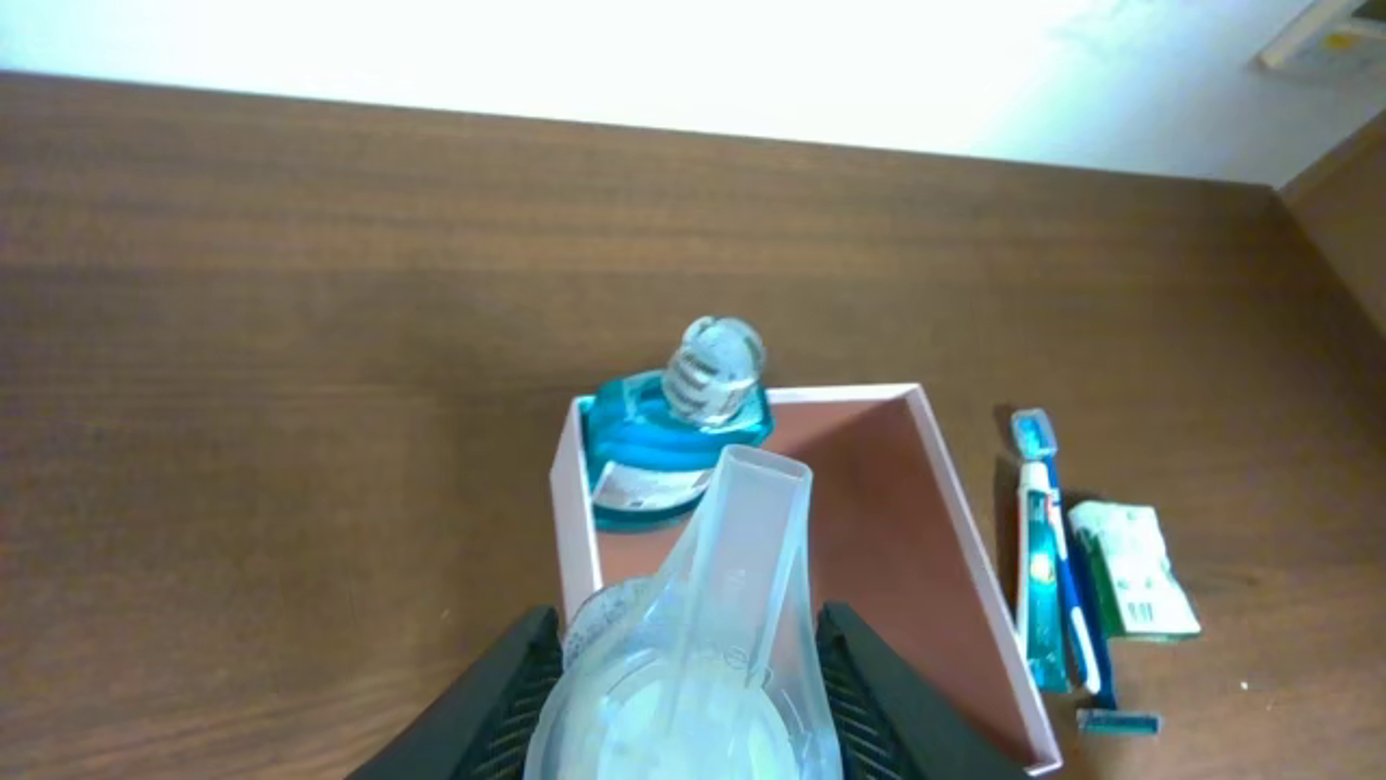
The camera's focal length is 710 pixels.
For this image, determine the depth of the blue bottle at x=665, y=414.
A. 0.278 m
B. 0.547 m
A

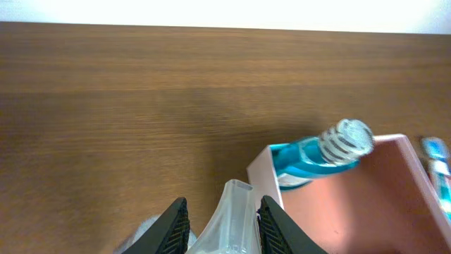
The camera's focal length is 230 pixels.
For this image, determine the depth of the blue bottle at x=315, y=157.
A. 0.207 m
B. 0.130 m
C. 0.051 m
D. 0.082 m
A

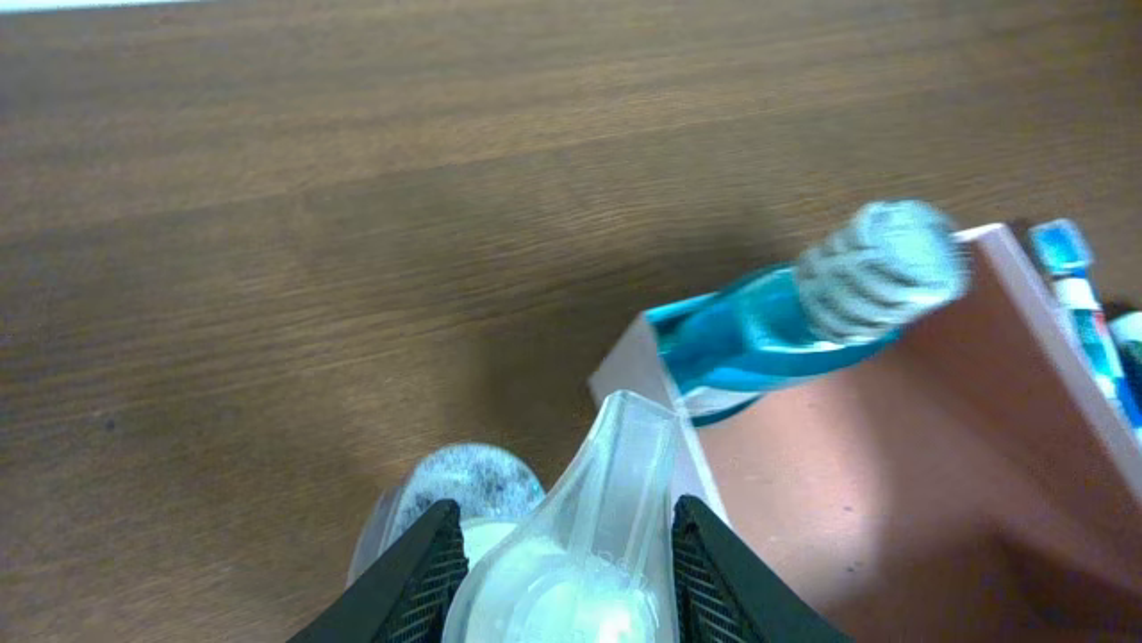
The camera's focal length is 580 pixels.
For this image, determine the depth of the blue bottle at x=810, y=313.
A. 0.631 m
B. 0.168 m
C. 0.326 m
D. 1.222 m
B

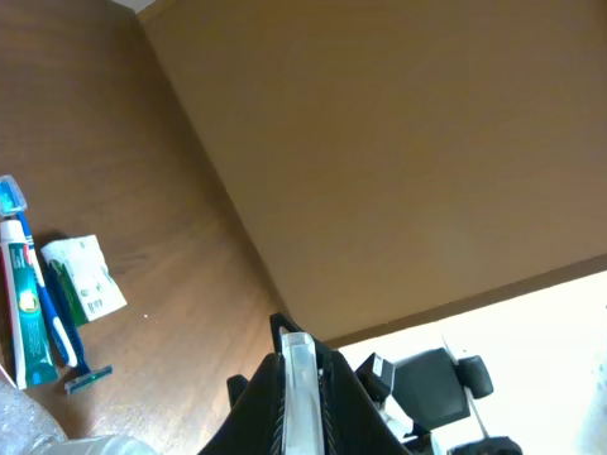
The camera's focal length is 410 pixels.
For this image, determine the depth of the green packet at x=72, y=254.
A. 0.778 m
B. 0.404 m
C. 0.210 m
B

